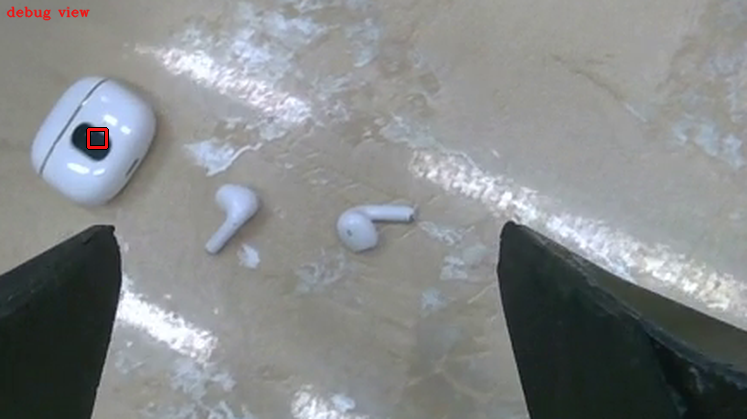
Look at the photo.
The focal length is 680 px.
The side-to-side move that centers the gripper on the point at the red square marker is 3.5 in to the left.
